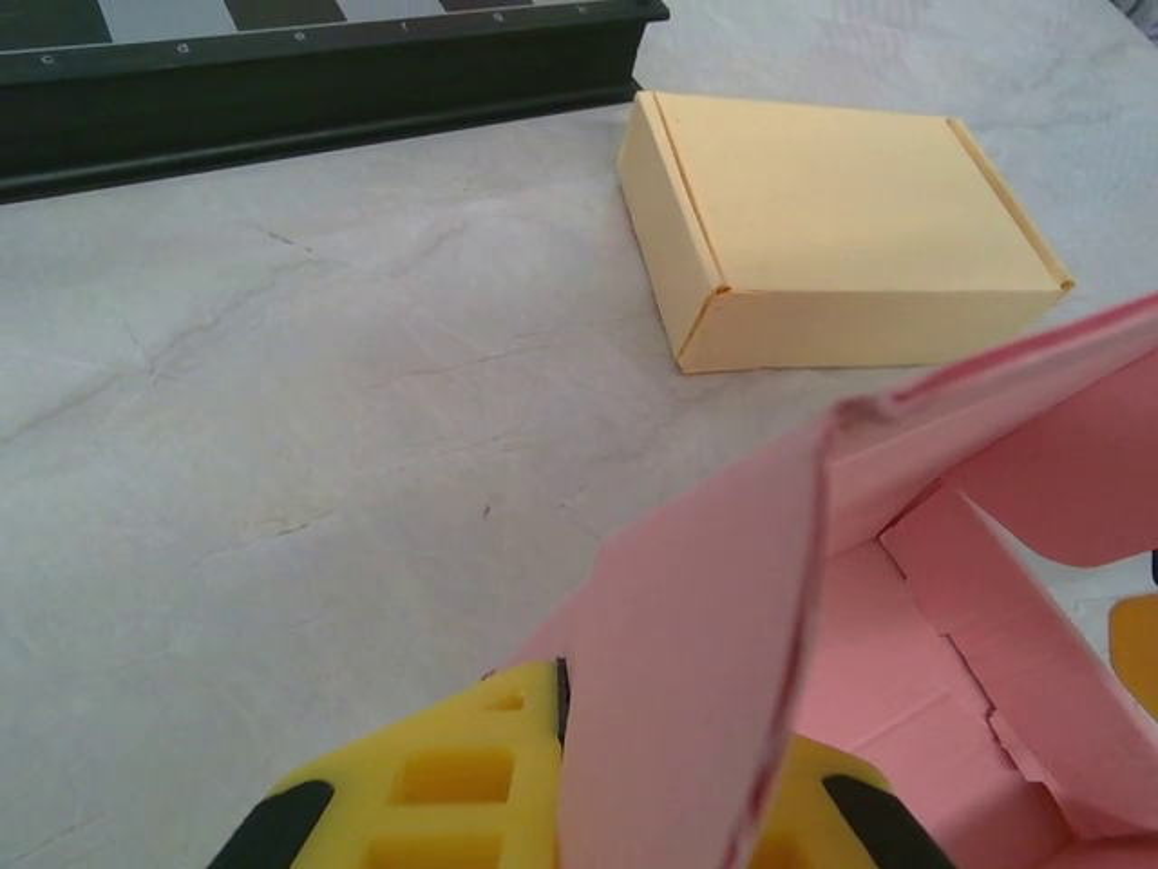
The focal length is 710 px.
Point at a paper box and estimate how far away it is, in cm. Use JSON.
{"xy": [818, 236], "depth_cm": 25.2}
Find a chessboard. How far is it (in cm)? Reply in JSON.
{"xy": [118, 89], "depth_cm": 23.3}
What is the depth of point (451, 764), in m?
0.070
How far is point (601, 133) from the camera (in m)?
0.325
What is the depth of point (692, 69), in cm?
36.7
